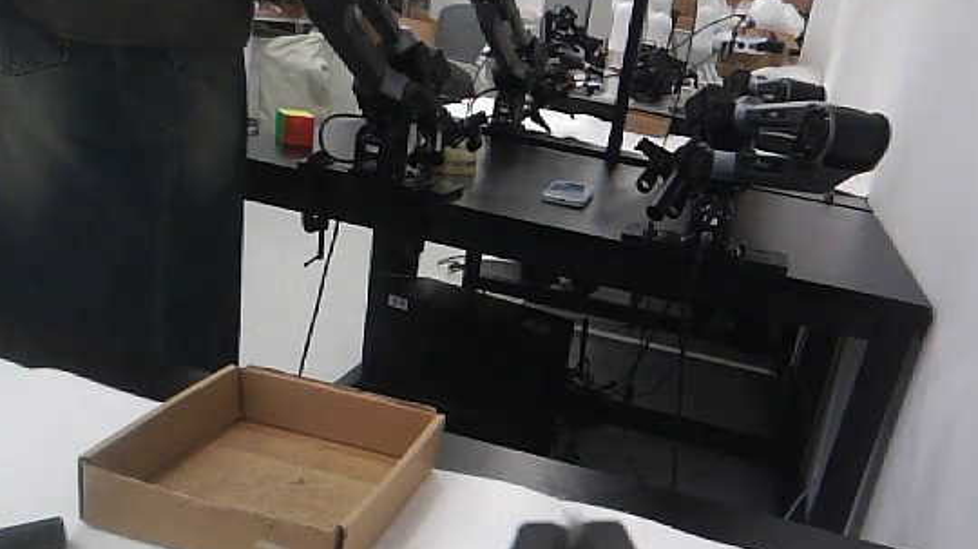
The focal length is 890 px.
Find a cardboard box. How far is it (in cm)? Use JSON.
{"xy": [268, 471], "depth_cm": 56.3}
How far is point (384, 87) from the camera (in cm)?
136.3
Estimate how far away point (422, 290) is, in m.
2.09
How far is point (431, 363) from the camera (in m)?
2.04
